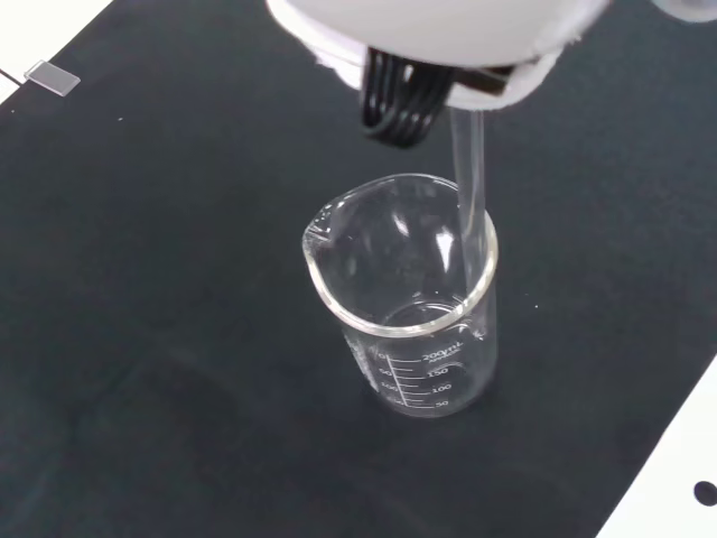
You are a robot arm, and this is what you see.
What is the Euclidean distance between point [381, 503] and point [215, 219]?
a. 0.19 m
b. 0.60 m
c. 0.34 m
Answer: a.
Check whether the distance from the camera to point [396, 500] exceeds 0.2 m.
a. Yes
b. No
Answer: a.
Need the farther of point [11, 26] and point [154, 316] from the camera.
a. point [11, 26]
b. point [154, 316]
Answer: a.
is point [215, 219] behind point [217, 424] depth-wise
a. Yes
b. No
Answer: a.
Quick one: depth of point [381, 503]?
a. 0.95 m
b. 0.17 m
c. 0.30 m
d. 0.53 m
Answer: c.
What depth does the camera see point [632, 207] at?
a. 0.35 m
b. 0.17 m
Answer: a.
I'd like to know the distance between point [632, 207] and point [396, 500].
a. 0.09 m
b. 0.19 m
Answer: b.
